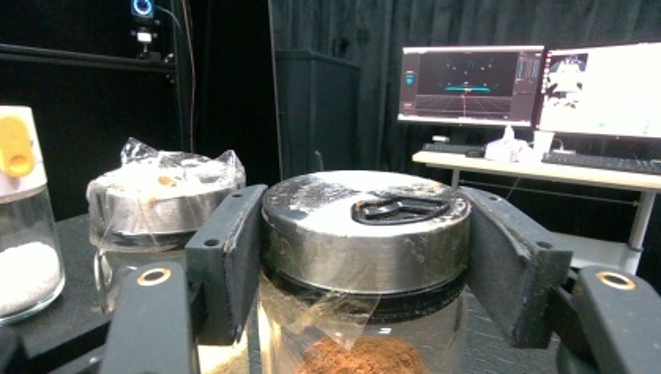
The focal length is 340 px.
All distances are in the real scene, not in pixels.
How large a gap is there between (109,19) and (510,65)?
159.0 centimetres

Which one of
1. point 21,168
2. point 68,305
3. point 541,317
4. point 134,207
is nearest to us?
point 541,317

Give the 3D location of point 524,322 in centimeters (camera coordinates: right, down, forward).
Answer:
(3.9, 2.7, 6.8)

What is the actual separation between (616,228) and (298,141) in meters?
1.456

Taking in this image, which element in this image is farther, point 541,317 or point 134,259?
point 134,259

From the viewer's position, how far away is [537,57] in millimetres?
1457

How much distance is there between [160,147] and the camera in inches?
55.36

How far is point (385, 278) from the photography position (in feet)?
0.203

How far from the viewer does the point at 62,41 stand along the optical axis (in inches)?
41.66

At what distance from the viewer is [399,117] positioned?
67.59 inches

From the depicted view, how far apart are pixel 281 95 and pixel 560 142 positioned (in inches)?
49.06

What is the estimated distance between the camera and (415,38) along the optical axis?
186.5cm

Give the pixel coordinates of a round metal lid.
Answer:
[368, 226]

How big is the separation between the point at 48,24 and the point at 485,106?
1.655m

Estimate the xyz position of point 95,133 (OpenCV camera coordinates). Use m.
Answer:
(-0.813, -0.186, 1.177)

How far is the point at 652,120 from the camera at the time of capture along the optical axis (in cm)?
125.0

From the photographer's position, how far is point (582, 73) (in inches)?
54.05

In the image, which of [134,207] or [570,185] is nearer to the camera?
[134,207]
